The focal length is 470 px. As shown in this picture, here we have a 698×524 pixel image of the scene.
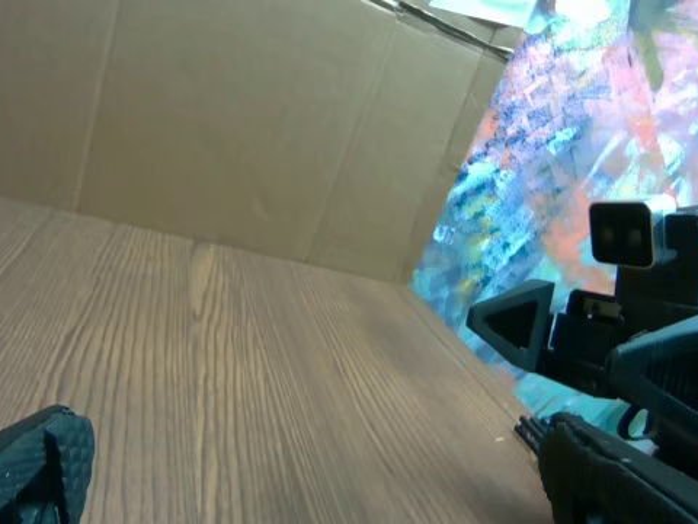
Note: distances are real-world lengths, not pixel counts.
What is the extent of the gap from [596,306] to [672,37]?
0.860m

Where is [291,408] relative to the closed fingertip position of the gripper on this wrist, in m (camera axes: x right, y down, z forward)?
(-0.048, 0.105, 0.353)

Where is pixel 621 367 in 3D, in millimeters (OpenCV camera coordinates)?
(127, 49, 229)

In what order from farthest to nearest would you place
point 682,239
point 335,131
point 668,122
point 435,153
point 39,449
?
point 668,122
point 435,153
point 335,131
point 682,239
point 39,449

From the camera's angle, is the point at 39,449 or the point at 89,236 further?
the point at 89,236

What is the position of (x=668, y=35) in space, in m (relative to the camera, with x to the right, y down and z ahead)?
(0.591, -0.420, 0.914)

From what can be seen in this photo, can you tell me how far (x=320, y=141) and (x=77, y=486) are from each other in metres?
0.726

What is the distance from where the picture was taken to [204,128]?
2.320 ft

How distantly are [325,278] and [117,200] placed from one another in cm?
35.6

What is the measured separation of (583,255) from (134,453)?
99.7 centimetres

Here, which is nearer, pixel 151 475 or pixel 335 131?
pixel 151 475

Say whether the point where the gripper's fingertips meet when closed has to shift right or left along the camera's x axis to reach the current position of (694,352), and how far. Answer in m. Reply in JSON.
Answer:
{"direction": "right", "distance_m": 0.174}

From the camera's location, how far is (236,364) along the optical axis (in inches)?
18.99

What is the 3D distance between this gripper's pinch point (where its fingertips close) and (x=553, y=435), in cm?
4.8

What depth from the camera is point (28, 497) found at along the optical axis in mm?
77

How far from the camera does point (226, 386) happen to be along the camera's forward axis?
1.449 ft

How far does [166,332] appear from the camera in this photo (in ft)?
1.597

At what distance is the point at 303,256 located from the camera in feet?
2.769

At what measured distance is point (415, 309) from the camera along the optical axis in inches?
32.60

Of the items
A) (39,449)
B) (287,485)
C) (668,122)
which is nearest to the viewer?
(39,449)

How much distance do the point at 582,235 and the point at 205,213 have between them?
78.7cm

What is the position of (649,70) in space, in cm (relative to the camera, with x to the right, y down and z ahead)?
(56.9, -36.4, 93.3)

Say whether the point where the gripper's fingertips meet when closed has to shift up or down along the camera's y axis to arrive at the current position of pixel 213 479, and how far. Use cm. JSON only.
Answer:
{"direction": "down", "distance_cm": 12.4}

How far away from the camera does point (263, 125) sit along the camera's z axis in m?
0.734

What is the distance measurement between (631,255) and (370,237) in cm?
58.7

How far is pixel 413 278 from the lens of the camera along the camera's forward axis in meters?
0.951
